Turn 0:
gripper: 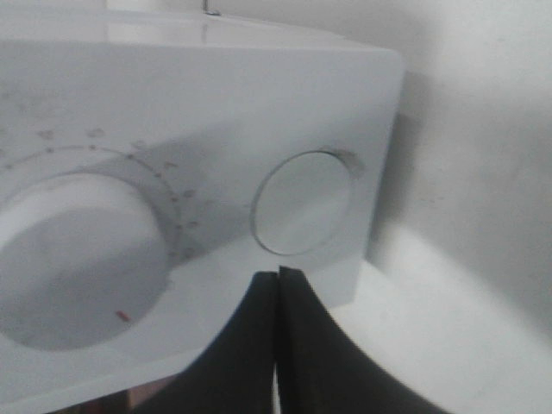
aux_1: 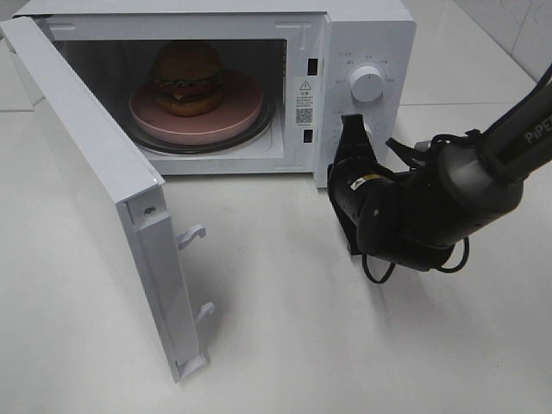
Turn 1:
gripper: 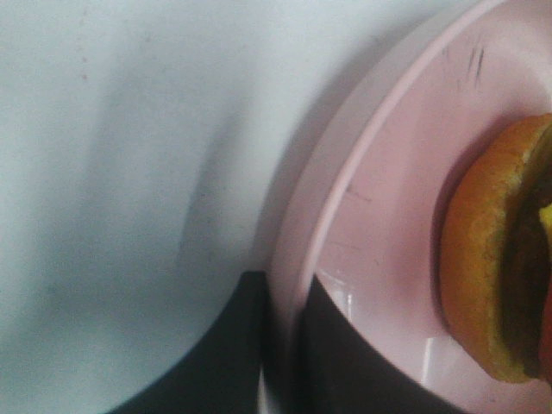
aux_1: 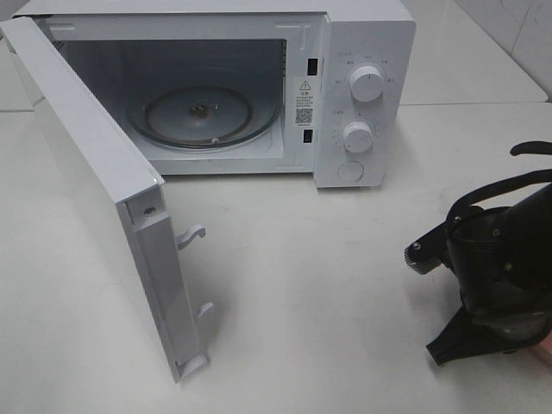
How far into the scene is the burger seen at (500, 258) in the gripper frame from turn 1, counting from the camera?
14 cm
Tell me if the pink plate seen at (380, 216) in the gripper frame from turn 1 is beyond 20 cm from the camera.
No
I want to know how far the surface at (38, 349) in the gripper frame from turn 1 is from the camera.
10 cm
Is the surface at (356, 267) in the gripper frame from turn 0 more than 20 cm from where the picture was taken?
No
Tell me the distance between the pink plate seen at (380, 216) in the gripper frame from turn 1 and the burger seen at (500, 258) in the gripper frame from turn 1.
4 cm
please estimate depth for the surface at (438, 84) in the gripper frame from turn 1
14 cm
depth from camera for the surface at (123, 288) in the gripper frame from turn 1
11 cm
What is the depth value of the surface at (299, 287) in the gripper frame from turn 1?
10 cm
